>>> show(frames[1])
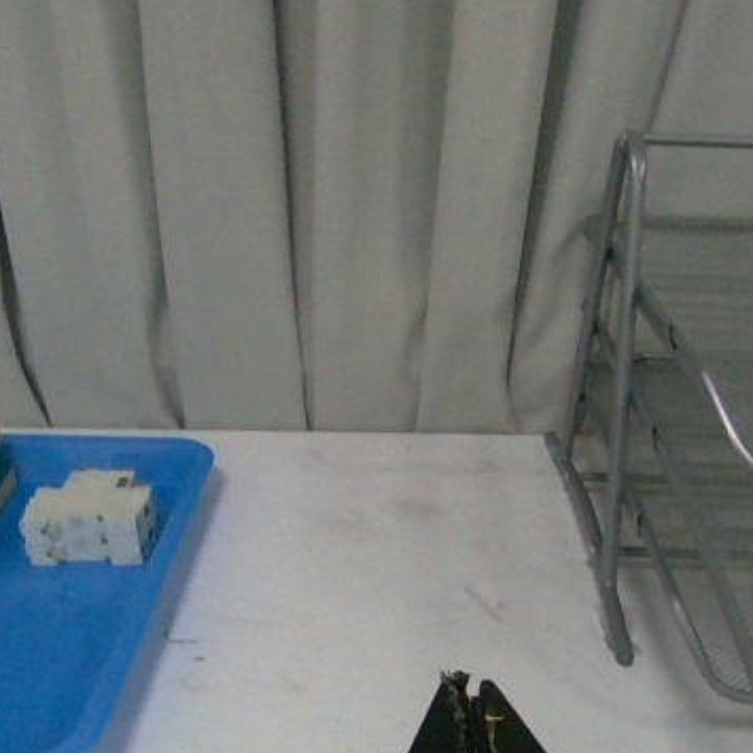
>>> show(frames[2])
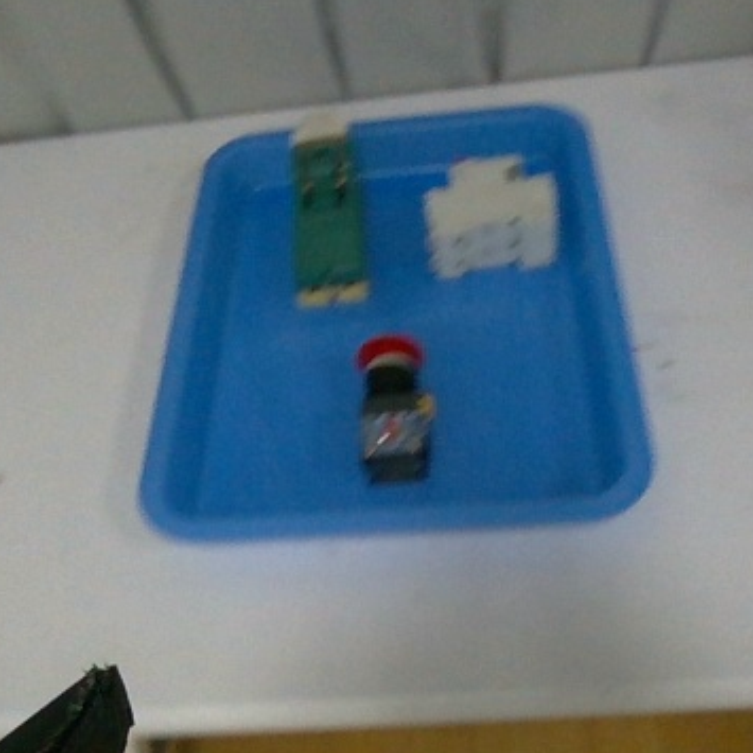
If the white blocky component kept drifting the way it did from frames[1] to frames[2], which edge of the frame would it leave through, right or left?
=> right
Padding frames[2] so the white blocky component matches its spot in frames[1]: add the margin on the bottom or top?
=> top
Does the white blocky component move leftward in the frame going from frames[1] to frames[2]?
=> no
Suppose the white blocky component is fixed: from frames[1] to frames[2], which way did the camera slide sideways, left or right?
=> left
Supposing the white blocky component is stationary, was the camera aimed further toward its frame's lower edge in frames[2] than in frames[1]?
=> yes
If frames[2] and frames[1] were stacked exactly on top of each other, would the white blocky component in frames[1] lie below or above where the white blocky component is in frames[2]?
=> below
